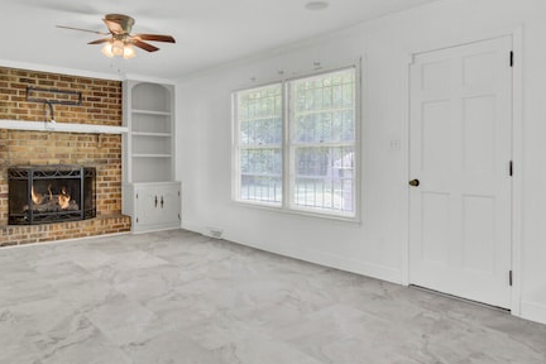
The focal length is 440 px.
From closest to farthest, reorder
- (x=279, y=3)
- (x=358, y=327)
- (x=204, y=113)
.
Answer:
(x=358, y=327), (x=279, y=3), (x=204, y=113)

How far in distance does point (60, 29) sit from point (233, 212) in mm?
3034

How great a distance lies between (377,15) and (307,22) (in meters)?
0.64

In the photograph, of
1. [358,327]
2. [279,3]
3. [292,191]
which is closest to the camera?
[358,327]

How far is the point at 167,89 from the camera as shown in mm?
7248

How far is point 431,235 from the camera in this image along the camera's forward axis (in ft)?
12.7

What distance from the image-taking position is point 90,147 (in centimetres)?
657

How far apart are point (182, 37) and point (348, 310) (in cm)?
319

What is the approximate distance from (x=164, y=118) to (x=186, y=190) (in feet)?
4.38

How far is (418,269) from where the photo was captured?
3956 millimetres

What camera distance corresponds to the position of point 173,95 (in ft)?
23.5

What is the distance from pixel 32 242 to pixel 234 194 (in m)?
2.75

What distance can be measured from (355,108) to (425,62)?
798 millimetres

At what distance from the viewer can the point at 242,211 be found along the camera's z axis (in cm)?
587

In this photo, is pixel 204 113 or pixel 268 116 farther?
pixel 204 113

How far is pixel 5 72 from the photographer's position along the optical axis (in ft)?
18.8

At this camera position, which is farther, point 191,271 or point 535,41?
point 191,271

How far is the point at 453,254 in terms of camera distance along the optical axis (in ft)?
12.2

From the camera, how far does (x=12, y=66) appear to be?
18.6ft

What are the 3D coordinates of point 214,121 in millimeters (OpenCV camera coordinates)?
(-844, -862, 6305)

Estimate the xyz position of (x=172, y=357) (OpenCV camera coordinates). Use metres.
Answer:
(-0.59, 1.02, 2.62)

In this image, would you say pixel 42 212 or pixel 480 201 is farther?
pixel 42 212

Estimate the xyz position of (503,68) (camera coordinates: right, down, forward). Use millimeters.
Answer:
(1723, -850, 3354)
